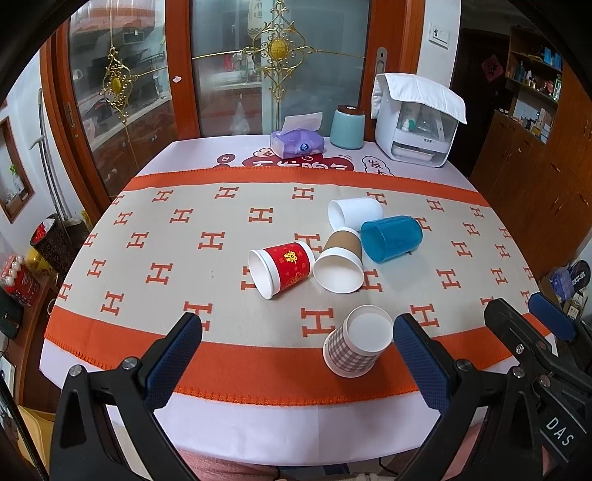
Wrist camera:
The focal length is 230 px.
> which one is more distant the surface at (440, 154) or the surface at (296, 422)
The surface at (440, 154).
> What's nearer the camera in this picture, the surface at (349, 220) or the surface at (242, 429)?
The surface at (242, 429).
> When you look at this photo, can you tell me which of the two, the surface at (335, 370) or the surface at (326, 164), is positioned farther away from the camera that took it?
The surface at (326, 164).
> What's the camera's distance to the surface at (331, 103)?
0.695 meters.
